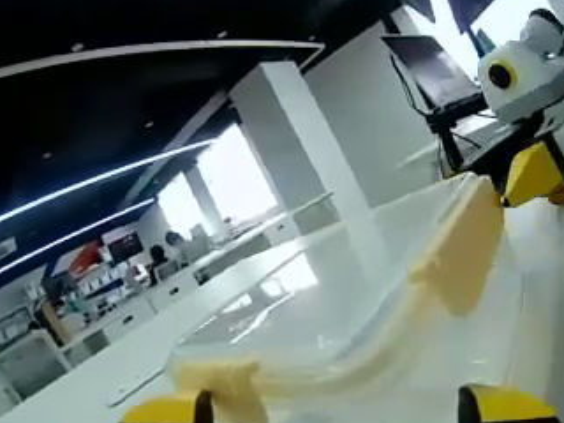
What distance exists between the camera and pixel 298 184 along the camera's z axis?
4.688 metres

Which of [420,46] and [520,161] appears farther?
[420,46]

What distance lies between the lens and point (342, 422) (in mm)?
176

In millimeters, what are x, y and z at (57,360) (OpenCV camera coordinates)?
(-1279, 799, 1667)

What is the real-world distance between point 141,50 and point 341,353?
345.6 centimetres

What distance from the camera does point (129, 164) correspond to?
5481 millimetres

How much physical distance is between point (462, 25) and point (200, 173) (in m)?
5.352

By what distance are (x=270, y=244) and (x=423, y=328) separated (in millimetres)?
3089

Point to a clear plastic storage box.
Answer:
[341,328]

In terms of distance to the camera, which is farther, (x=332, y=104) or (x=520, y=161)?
(x=332, y=104)

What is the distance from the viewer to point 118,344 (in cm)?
84.9

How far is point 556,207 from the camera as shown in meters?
0.280

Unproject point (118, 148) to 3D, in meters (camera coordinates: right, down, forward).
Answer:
(-2.344, -0.885, 4.888)

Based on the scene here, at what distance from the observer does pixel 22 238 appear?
5.545m

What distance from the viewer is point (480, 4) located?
128.3 cm

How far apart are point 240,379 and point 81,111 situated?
4.197 meters

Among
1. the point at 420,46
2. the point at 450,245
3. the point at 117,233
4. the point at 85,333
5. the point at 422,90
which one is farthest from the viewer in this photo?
the point at 117,233

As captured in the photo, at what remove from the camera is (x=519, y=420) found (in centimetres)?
7.0
